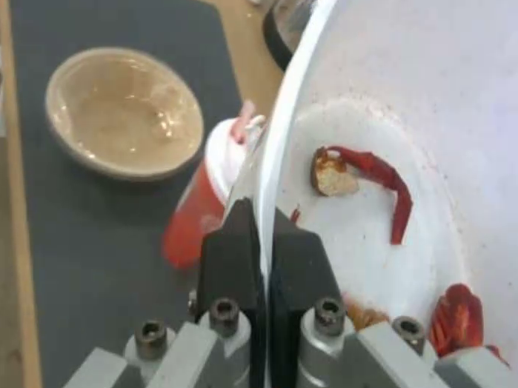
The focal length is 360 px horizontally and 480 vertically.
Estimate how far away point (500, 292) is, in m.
0.22
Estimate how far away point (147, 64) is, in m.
0.53
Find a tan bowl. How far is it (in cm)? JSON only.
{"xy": [125, 115], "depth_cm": 52.4}
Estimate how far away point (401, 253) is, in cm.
21.7
